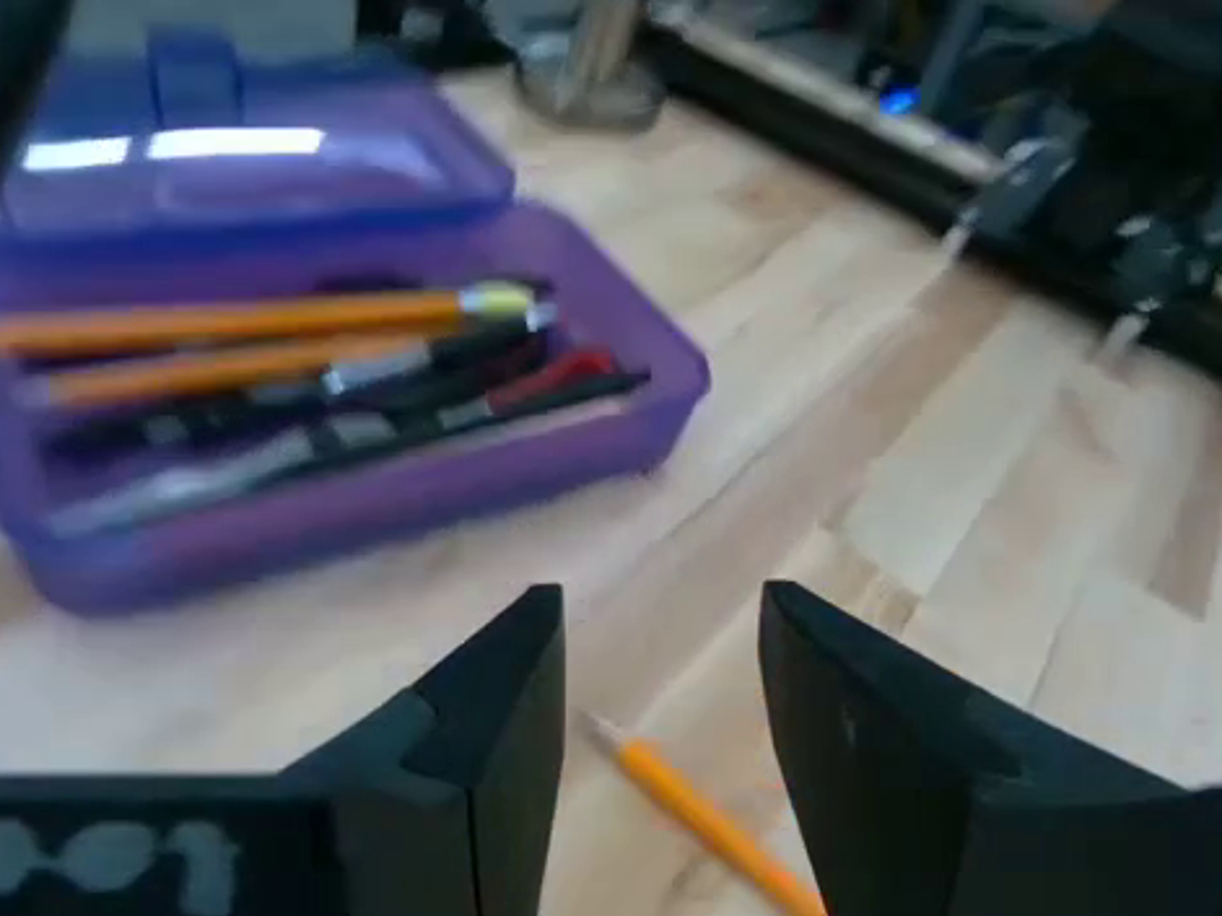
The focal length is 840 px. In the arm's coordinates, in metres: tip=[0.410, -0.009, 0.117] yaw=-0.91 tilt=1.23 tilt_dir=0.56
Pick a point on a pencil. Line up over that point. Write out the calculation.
Pencil: pixel (712, 818)
Spot straight below the gripper: below the image
Offset right in the image ≈ 0.049 m
Offset up in the image ≈ 0.034 m
Image right, in the arm's axes = (cos(yaw), sin(yaw)) = (cos(-0.91), sin(-0.91)) = (0.614, -0.790)
Image up, in the arm's axes = (-sin(yaw), cos(yaw)) = (0.790, 0.614)
Move = offset right · image right + offset up · image up = 0.049 · (0.614, -0.790) + 0.034 · (0.790, 0.614) = (0.057, -0.018) m
New position = tip + move = (0.410, -0.009) + (0.057, -0.018) = (0.467, -0.027) m
Length of the move = √(0.057² + (-0.018)²) = 0.060 m
Lined up before moving (within 0.02 m)? 0.060 ≥ 0.02, so no
